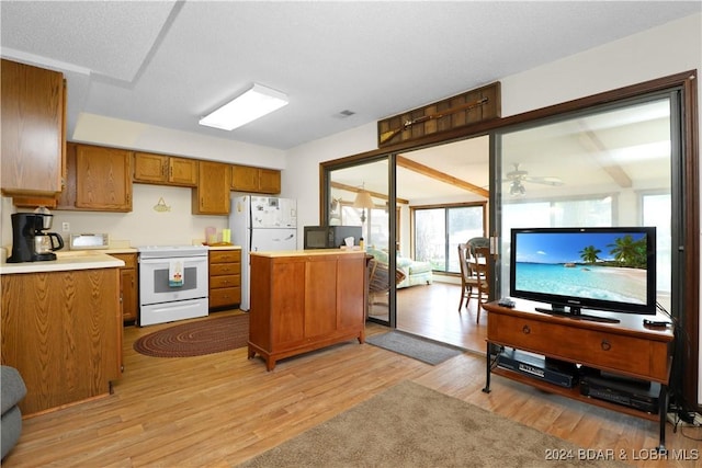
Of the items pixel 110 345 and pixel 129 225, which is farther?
pixel 129 225

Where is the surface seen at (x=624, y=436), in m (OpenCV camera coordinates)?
(1.60, 1.19, 1.93)

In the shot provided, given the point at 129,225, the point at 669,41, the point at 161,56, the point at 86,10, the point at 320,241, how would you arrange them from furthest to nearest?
the point at 129,225
the point at 320,241
the point at 161,56
the point at 669,41
the point at 86,10

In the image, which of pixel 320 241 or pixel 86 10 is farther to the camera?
pixel 320 241

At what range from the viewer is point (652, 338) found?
182 centimetres

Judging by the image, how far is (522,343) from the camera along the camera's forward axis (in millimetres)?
2332

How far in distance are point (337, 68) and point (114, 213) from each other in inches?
149

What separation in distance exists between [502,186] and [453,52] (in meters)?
1.27

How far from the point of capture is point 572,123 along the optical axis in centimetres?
269

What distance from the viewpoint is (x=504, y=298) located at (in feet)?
9.14

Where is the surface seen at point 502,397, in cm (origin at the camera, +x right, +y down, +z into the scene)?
(110, 119, 239)

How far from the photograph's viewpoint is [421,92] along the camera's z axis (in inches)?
131

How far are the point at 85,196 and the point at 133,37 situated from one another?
113 inches

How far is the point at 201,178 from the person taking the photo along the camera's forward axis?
4957 mm

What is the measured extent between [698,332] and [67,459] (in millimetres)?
3736

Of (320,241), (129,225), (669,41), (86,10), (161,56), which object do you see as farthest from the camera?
(129,225)

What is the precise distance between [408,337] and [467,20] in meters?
3.04

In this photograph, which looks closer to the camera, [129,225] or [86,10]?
[86,10]

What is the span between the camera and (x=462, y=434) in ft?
6.36

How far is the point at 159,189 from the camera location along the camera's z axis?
4.91 meters

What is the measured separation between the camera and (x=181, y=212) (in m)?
5.11

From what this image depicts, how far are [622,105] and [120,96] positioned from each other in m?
4.53

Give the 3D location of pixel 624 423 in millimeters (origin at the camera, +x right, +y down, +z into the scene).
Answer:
(1714, 1189, 2059)
